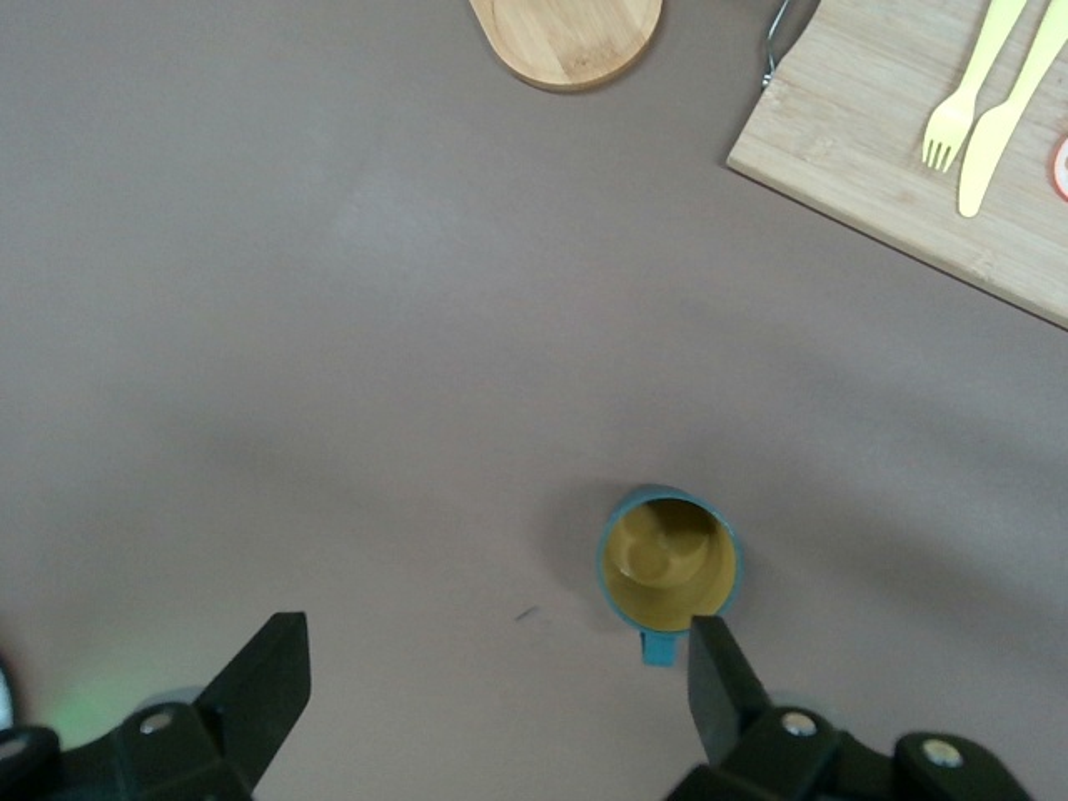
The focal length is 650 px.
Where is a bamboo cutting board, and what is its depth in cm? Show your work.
Location: (564, 45)
Endpoints: (491, 45), (646, 45)
Span in the image = 646 - 491 = 155 px
Physical span ~ 11.7 cm
Depth = focal length * physical span / span in the image = 650 * 11.7 / 155 = 49.1 cm
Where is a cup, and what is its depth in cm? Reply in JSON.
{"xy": [670, 554], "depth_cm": 46.4}
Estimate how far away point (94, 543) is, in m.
0.519
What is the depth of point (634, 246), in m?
0.479
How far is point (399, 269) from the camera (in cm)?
50.0
